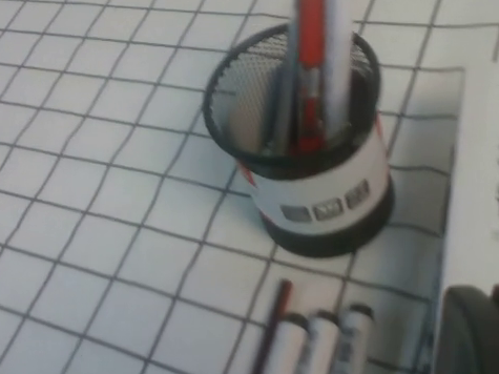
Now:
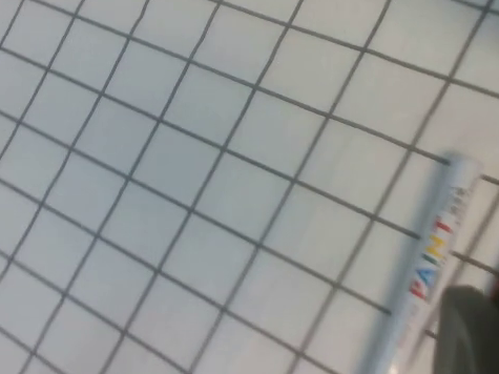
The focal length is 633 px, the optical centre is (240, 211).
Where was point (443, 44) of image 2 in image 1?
[197, 218]
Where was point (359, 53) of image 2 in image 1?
[137, 231]
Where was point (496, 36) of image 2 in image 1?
[233, 208]
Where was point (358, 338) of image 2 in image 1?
out of view
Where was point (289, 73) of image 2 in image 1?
[82, 251]
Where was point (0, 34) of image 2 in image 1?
out of view
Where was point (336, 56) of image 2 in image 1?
[119, 235]
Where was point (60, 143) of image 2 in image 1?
out of view
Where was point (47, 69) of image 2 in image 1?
out of view
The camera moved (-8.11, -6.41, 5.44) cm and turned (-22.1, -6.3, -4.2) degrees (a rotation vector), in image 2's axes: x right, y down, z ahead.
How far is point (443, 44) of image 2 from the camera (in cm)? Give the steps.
Same point in image 1: (197, 218)
Lens distortion: small
Without the rotation = (197, 218) rotated by (22.1, 6.3, 4.2) degrees = (276, -39)
Parallax in x = 276 - 443 = -167 px
Pixels from centre = 276 - 240 = 36 px
Depth = (focal length * move right - pixels from centre * move ahead) / parallax = (633 * (-8.11) - 36 * 5.44) / (-167) = (-5133.63 - 195.84) / (-167) = -5329.47 / (-167) = 31.9 cm
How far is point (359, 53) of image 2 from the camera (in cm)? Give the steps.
Same point in image 1: (137, 231)
Lens distortion: small
Without the rotation = (137, 231) rotated by (22.1, 6.3, 4.2) degrees = (212, -27)
Parallax in x = 212 - 359 = -147 px
Pixels from centre = 212 - 240 = -28 px
Depth = (focal length * move right - pixels from centre * move ahead) / parallax = (633 * (-8.11) - (-28) * 5.44) / (-147) = (-5133.63 - (-152.32)) / (-147) = -4981.31 / (-147) = 33.9 cm
